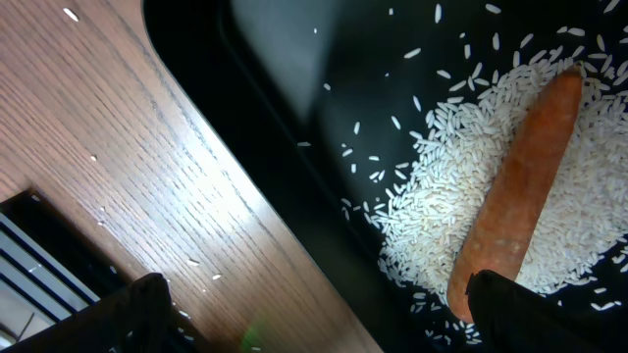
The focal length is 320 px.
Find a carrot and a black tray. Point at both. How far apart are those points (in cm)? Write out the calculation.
Carrot: pixel (500, 234), depth ≈ 14.6 cm
Black tray: pixel (249, 60), depth ≈ 14.7 cm
Gap in the image plane ≈ 14.1 cm
Depth gap = 14.7 − 14.6 = 0.1 cm
Straight-line distance = √(gap in the image plane² + depth gap²) = √(14.1² + 0.1²) = 14.1 cm
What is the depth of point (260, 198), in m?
0.18
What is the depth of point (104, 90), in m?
0.17
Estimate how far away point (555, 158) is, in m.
0.13
